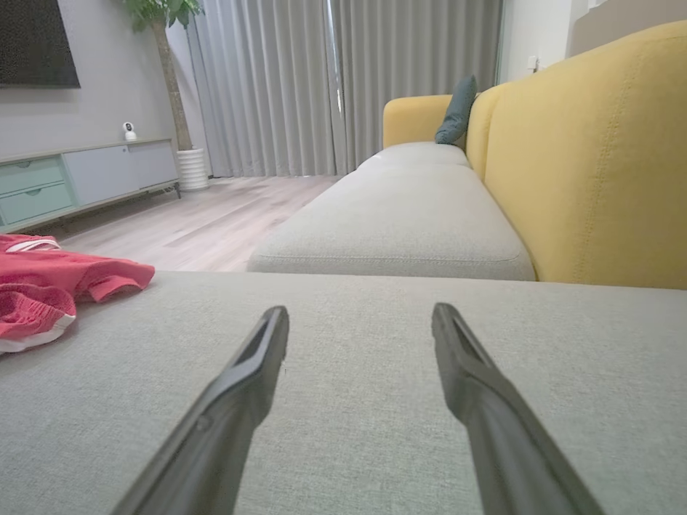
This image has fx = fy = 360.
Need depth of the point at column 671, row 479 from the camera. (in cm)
17.6 centimetres
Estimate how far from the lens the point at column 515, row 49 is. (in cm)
257.8 centimetres
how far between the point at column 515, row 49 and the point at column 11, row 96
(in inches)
129.4 inches
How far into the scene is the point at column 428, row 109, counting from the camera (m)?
2.666 metres
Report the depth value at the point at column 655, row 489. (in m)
0.172 metres
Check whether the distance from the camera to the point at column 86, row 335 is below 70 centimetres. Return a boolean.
true
